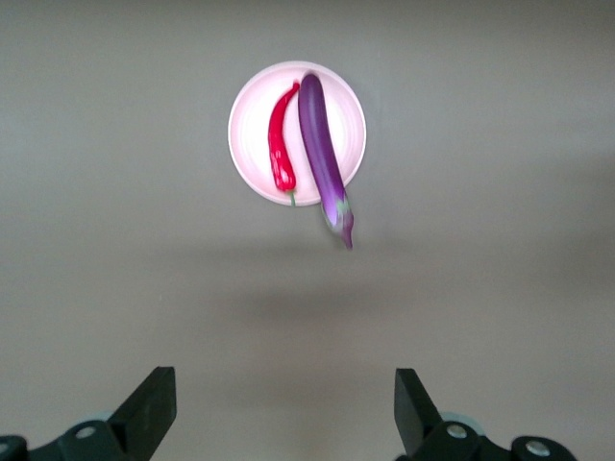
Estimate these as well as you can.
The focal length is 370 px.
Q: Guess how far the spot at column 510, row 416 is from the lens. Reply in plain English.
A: The spot at column 510, row 416 is at a depth of 616 mm.
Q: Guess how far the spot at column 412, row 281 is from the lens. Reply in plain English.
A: The spot at column 412, row 281 is at a depth of 585 mm.
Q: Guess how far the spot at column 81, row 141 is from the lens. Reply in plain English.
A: The spot at column 81, row 141 is at a depth of 554 mm.
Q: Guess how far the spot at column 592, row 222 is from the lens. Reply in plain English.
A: The spot at column 592, row 222 is at a depth of 569 mm.
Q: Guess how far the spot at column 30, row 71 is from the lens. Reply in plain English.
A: The spot at column 30, row 71 is at a depth of 540 mm.
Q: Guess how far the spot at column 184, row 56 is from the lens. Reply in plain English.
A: The spot at column 184, row 56 is at a depth of 537 mm.
